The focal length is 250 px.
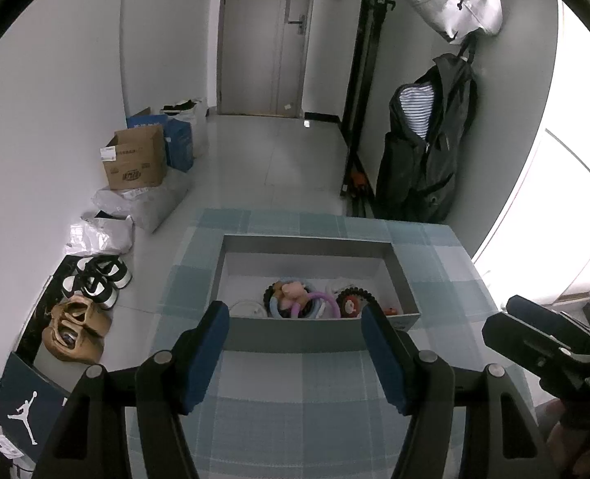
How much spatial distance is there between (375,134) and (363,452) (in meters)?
1.270

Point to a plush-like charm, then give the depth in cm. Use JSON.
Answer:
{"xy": [292, 289], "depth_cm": 25.0}

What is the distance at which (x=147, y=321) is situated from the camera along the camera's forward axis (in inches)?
25.31

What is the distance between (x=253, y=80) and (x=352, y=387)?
8.322ft

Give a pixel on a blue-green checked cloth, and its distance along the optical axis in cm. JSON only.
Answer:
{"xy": [294, 408], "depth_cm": 18.1}

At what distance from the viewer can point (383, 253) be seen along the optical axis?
0.273 meters

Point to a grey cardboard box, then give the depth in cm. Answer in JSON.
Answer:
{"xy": [310, 248], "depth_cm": 26.6}

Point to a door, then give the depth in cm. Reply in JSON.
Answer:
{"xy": [265, 39], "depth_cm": 178.1}

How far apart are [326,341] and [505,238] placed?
505mm

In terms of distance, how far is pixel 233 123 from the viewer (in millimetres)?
2076

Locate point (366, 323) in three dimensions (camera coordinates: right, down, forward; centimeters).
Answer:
(3.3, 3.9, 10.8)

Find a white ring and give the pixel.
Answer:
(247,308)

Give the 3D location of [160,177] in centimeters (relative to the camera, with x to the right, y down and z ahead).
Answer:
(-58.3, -27.2, 96.5)

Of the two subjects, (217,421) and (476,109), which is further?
(476,109)

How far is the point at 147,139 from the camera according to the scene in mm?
826

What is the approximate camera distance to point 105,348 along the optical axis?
0.539m

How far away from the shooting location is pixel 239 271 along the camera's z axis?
0.278 m

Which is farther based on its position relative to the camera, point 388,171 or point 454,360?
point 388,171

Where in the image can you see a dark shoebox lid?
(28, 408)

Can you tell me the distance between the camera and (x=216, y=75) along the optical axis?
1.970 meters

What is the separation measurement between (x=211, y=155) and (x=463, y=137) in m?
1.423

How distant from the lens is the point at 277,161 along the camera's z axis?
4.950 feet

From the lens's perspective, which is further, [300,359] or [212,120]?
[212,120]
